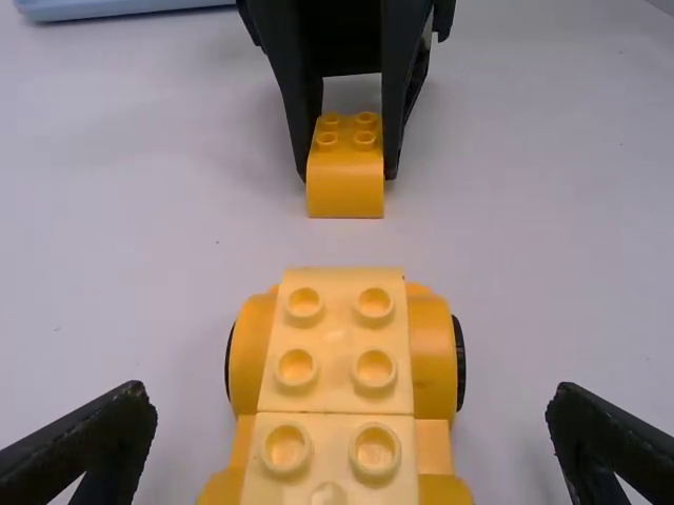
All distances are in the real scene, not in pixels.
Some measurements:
From the spot at (370, 448) to the spot at (56, 391) it is 4.3 in.
From the spot at (92, 369) to the spot at (278, 379) it is 3.4 in.
From the spot at (343, 301) to the spot at (403, 268) it is 2.4 in.
Between the spot at (278, 379) and the spot at (246, 257), the one that comes first in depth is the spot at (278, 379).
Measured from the camera, the spot at (92, 369) sits behind the spot at (343, 301) by 1.3 in.
